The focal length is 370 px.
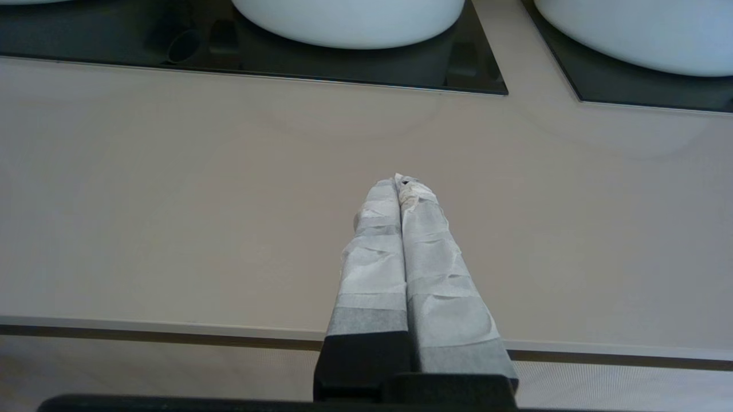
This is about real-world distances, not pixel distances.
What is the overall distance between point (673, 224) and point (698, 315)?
3.19 inches

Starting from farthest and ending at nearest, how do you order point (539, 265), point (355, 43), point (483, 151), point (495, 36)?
1. point (495, 36)
2. point (355, 43)
3. point (483, 151)
4. point (539, 265)

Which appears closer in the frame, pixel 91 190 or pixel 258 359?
pixel 258 359

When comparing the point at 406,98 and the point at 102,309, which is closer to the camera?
the point at 102,309

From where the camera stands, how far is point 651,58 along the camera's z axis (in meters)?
0.424

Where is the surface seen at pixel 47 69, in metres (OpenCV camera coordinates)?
(-0.329, -0.141, 0.371)

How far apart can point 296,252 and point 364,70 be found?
0.776 feet

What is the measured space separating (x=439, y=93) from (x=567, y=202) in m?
0.171

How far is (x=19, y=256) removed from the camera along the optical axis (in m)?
0.246

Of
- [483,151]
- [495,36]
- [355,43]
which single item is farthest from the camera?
[495,36]

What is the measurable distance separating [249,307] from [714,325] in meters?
0.315

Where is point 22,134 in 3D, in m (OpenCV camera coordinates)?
(-0.301, -0.064, 0.315)

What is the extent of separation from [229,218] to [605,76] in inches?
17.61

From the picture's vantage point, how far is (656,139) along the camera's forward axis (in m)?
0.370

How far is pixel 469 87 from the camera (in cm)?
40.1

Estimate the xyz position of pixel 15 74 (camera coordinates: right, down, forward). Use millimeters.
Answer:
(-353, -133, 363)

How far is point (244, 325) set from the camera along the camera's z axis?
0.750ft

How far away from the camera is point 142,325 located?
225 millimetres

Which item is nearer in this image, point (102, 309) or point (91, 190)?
point (102, 309)

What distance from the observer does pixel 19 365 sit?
0.757 ft

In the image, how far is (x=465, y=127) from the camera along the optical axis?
361 millimetres

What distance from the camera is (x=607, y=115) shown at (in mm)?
390

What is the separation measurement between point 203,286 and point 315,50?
300mm
